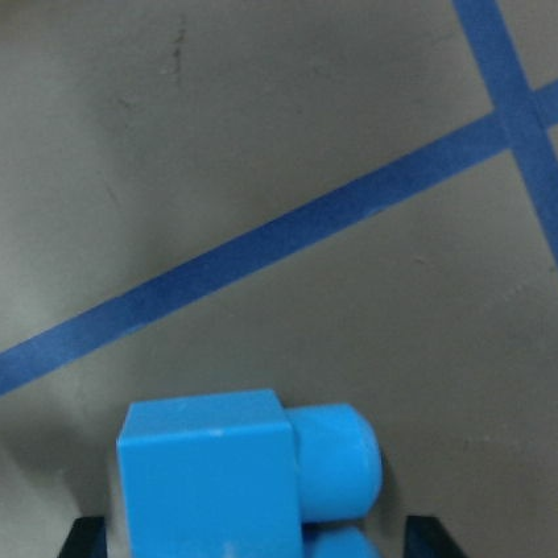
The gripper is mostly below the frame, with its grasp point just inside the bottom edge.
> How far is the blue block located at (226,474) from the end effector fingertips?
Something like 4.3 centimetres.
